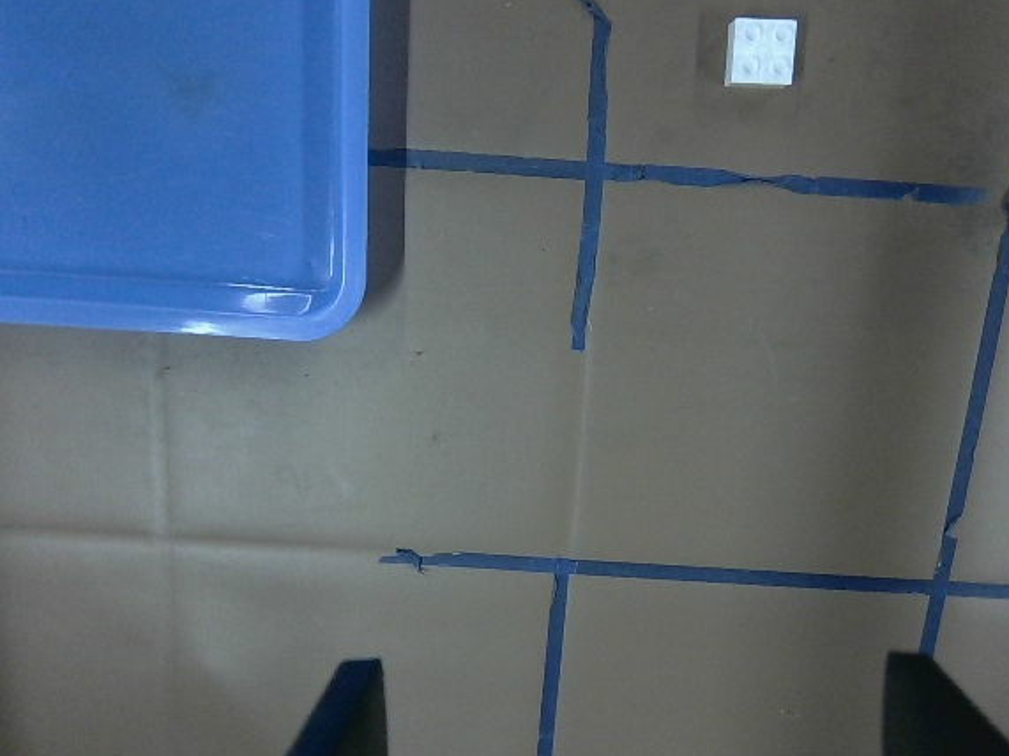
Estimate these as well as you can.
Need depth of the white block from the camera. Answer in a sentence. Relative to the camera, the white block sits at a depth of 0.420 m.
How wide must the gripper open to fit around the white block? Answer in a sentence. Width-wise, the white block comes in at 0.034 m.
